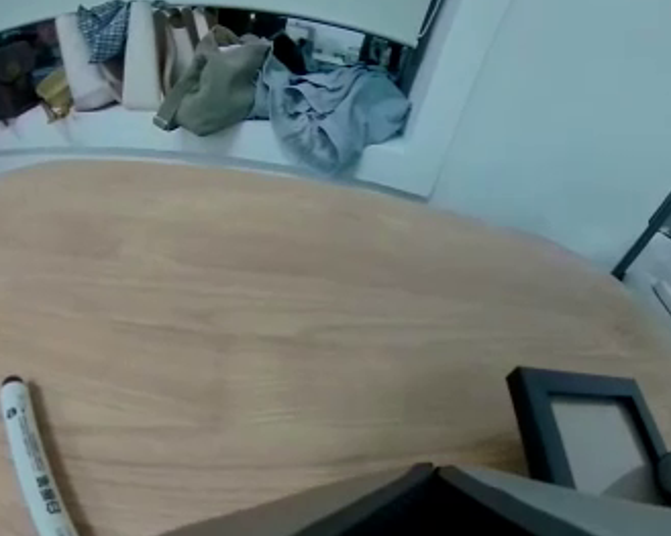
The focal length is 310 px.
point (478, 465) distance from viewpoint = 129 millimeters
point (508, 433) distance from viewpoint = 145 millimeters
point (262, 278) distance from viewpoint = 225 millimeters
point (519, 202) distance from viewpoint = 763 millimeters
